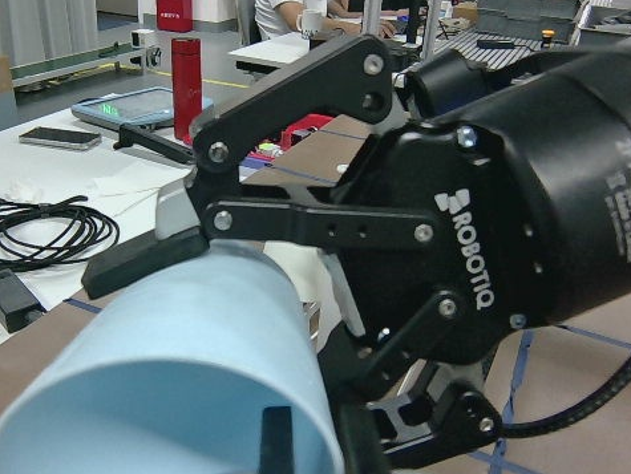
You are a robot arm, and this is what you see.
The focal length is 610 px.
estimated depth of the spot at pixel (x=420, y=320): 19 centimetres
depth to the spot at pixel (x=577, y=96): 18 centimetres
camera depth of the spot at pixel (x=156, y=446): 19 centimetres
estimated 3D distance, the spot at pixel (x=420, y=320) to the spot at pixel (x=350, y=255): 3 centimetres
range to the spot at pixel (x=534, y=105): 18 centimetres
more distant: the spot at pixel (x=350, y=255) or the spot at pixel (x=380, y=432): the spot at pixel (x=380, y=432)
